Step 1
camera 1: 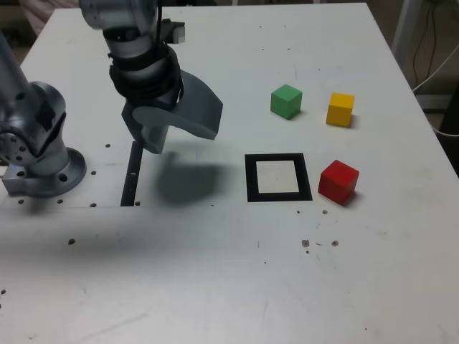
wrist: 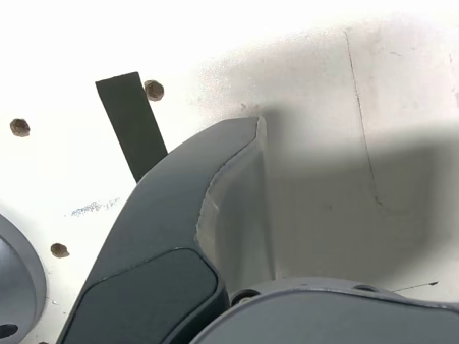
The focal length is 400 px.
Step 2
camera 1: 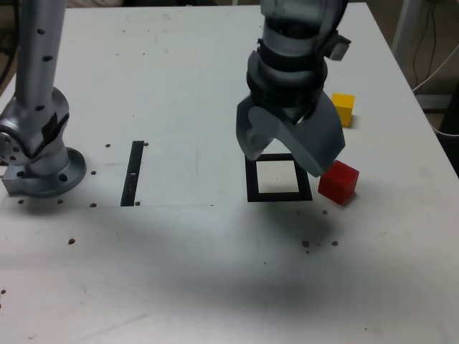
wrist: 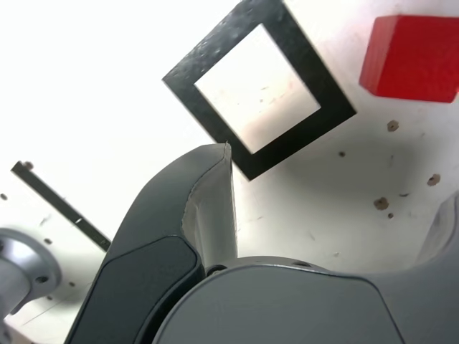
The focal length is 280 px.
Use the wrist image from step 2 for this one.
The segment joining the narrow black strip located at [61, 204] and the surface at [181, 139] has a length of 15.9 cm.
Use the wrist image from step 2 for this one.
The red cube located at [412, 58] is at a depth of 14.0 cm.
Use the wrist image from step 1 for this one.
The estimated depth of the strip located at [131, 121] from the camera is 18.3 cm.
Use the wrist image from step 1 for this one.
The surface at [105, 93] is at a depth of 17.8 cm.
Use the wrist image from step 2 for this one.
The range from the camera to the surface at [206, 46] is 19.3 cm.
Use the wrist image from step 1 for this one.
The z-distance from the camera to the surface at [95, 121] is 18.3 cm.
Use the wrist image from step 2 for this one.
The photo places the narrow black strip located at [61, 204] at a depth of 28.8 cm.
